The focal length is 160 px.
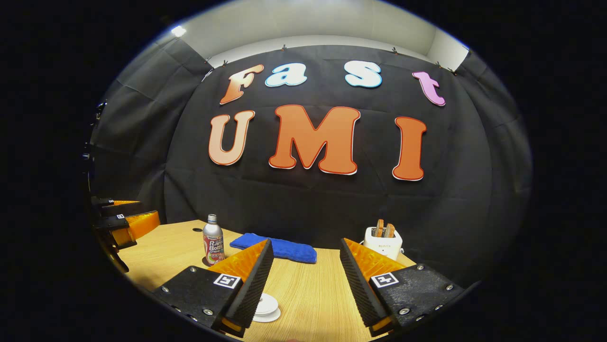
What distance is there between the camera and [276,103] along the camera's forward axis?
2.091ft

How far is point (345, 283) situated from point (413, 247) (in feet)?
1.379

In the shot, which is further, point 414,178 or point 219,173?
point 219,173

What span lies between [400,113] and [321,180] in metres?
0.482

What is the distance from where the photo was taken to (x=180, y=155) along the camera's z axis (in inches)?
29.43

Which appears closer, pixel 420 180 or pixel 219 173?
pixel 420 180

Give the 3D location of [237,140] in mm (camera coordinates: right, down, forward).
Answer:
(-331, -190, 670)

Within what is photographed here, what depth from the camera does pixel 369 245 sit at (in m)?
0.369

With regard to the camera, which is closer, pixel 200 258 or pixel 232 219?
pixel 200 258

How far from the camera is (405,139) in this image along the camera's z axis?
1.657ft

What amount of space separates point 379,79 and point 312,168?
0.602 metres

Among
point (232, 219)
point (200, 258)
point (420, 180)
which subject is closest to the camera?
point (200, 258)

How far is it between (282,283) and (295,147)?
0.560 m

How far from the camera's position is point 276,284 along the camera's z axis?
1.044ft

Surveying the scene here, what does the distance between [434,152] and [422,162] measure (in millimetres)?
89

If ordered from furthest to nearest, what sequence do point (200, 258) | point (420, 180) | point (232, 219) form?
point (232, 219)
point (420, 180)
point (200, 258)

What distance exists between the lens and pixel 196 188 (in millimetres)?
721

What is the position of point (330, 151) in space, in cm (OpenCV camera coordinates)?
(9.6, -10.3, 57.4)

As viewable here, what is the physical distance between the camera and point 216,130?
2.293 feet

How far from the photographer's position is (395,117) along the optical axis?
0.514 meters

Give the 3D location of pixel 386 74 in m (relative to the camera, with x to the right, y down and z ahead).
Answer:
(0.410, -0.576, 0.515)

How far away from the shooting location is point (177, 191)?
0.691 m

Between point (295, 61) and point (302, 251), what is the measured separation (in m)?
1.105
